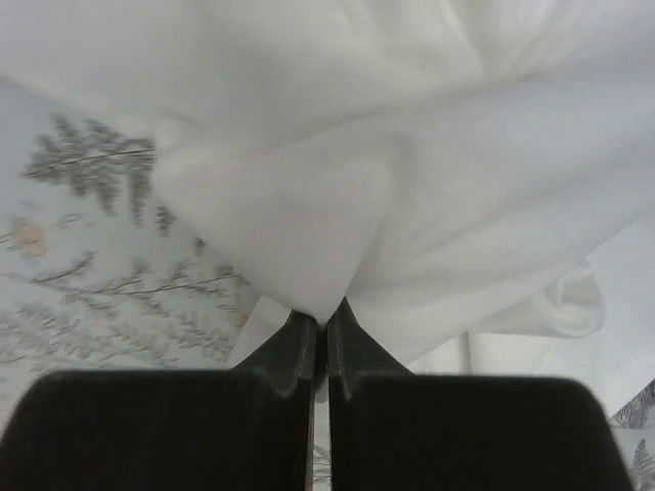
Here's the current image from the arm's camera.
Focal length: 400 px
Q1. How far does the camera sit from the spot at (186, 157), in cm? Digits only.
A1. 16.4

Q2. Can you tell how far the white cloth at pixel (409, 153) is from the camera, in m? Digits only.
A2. 0.168

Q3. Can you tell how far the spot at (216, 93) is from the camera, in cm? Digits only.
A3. 16.6

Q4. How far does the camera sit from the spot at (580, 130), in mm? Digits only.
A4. 177

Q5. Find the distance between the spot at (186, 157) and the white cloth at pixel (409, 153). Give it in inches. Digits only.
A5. 3.6

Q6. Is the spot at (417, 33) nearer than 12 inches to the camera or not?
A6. Yep.

